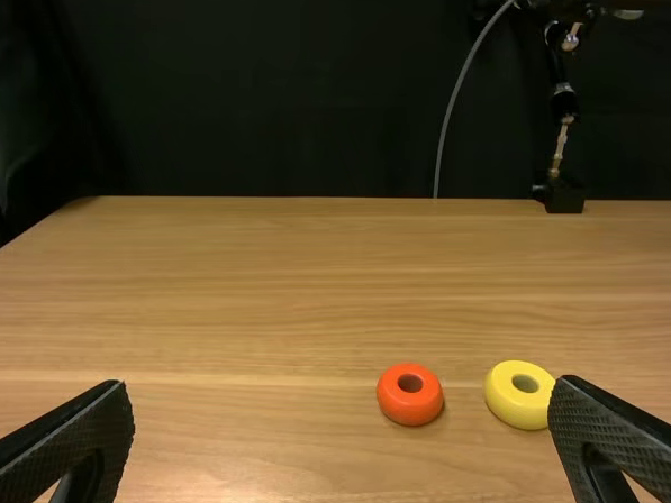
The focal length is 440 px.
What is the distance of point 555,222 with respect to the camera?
54.9cm

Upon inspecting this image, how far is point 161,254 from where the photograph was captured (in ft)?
1.592

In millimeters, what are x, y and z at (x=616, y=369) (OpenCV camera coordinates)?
(209, 88, 326)

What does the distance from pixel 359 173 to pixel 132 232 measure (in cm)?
33.9

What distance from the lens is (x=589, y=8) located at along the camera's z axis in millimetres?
433

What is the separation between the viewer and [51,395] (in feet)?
1.004

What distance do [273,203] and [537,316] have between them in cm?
36.8

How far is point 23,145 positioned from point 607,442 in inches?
25.65

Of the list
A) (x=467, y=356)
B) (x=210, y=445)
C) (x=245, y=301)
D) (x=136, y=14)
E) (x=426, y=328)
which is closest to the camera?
(x=210, y=445)

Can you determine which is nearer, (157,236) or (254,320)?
(254,320)

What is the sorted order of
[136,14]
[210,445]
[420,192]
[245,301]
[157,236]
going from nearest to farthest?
[210,445] < [245,301] < [157,236] < [136,14] < [420,192]

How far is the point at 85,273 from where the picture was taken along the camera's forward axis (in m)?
0.450

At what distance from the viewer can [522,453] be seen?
26.5 centimetres

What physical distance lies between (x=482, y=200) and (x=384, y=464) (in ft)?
1.450

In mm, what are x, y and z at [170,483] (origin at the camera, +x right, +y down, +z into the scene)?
(-94, 132, 248)

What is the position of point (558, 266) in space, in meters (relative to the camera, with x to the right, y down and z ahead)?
(0.231, 0.016, 0.455)

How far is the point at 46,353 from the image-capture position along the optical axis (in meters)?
0.345

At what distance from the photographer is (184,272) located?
1.479 feet

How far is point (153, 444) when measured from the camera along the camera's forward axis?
0.891ft

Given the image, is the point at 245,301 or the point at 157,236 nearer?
the point at 245,301

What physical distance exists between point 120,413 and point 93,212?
0.593m

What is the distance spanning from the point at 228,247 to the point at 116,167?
0.315 meters
